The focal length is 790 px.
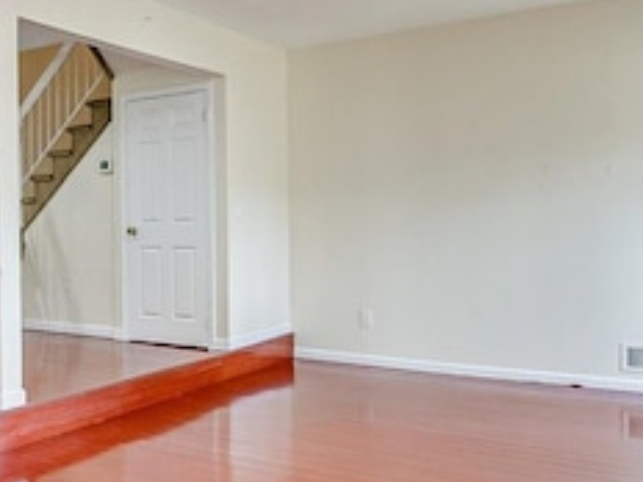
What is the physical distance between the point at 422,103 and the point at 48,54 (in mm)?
3612

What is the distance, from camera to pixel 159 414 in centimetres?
475

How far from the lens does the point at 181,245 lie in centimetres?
613

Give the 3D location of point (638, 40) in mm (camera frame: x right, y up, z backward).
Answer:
(1930, 1314, -5870)

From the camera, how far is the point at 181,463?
3772 millimetres

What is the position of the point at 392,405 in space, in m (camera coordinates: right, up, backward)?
(0.36, -1.01, -5.22)

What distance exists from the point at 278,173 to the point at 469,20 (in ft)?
5.94

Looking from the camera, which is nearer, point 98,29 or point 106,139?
point 98,29

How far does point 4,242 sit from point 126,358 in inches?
75.5

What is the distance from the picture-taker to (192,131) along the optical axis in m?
6.12

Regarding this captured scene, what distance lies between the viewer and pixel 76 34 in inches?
174

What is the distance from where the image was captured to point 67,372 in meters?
4.92

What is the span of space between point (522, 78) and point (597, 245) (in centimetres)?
125

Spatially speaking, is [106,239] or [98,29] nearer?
[98,29]

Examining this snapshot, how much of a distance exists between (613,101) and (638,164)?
0.45 metres

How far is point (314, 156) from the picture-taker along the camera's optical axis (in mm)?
6775

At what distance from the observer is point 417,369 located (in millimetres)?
6436

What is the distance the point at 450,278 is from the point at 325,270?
3.22 ft

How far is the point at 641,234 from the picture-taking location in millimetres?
5886

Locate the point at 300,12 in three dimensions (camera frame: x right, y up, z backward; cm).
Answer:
(-20, 160, -569)
